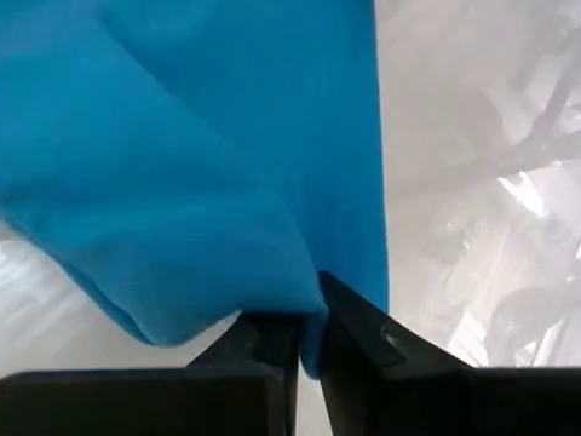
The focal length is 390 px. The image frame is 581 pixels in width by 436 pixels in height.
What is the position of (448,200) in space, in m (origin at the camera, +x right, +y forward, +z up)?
(0.104, 0.266, 0.012)

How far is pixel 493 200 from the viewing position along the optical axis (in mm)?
290

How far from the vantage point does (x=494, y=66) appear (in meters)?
0.307

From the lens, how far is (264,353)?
0.063 metres

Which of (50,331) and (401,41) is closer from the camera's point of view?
(50,331)

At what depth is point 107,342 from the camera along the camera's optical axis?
0.510ft

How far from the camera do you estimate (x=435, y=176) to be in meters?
0.262

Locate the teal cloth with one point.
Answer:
(179,158)

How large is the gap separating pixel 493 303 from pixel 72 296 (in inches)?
10.32

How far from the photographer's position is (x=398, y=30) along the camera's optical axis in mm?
260

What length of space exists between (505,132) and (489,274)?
0.109 meters

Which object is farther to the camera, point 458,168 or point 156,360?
point 458,168

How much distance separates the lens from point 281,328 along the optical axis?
71 millimetres

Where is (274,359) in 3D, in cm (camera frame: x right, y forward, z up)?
(-0.3, 6.1, -2.2)

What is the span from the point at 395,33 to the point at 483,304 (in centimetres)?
19.0

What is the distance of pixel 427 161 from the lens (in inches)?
10.26

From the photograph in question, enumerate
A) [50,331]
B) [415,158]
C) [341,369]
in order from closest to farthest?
[341,369], [50,331], [415,158]

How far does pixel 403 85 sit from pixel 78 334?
0.232m
